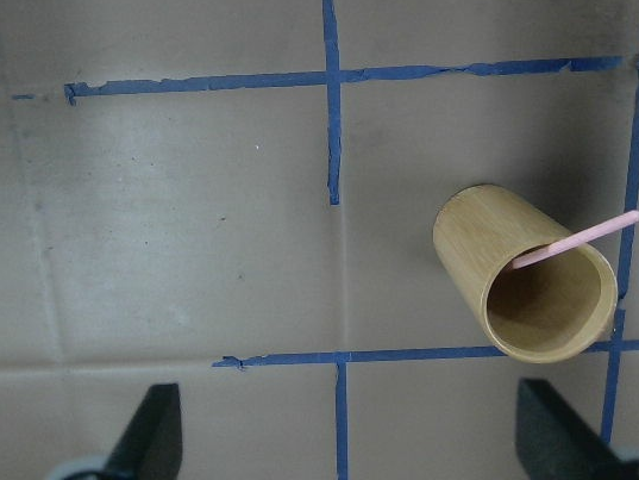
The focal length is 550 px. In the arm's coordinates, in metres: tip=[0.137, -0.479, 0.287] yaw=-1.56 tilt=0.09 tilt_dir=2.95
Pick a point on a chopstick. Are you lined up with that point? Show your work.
Chopstick: at (582, 238)
Going straight down, the gripper lands at: (327, 200)
Error right in the image: about 0.141 m
Error up in the image: about 0.003 m
Image right, in the arm's axes = (cos(yaw), sin(yaw)) = (cos(-1.56), sin(-1.56)) = (0.011, -1.000)
Image up, in the arm's axes = (-sin(yaw), cos(yaw)) = (1.000, 0.011)
Move = error right * image right + error up * image up = 0.141 * (0.011, -1.000) + 0.003 * (1.000, 0.011) = (0.005, -0.141) m
New position = tip + move = (0.137, -0.479) + (0.005, -0.141) = (0.142, -0.620) m
Length of the move = sqrt(0.005^2 + (-0.141)^2) = 0.141 m
Lined up (within 0.02 m)? 0.141 >= 0.02, so no
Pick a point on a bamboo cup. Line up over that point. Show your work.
Bamboo cup: at (528, 290)
Going straight down, the gripper lands at: (327, 200)
Error right in the image: about 0.148 m
Error up in the image: about -0.062 m
Image right, in the arm's axes = (cos(yaw), sin(yaw)) = (cos(-1.56), sin(-1.56)) = (0.011, -1.000)
Image up, in the arm's axes = (-sin(yaw), cos(yaw)) = (1.000, 0.011)
Move = error right * image right + error up * image up = 0.148 * (0.011, -1.000) + (-0.062) * (1.000, 0.011) = (-0.060, -0.149) m
New position = tip + move = (0.137, -0.479) + (-0.060, -0.149) = (0.077, -0.628) m
Length of the move = sqrt((-0.060)^2 + (-0.149)^2) = 0.161 m
Already lined up (within 0.02 m)? 0.161 >= 0.02, so no
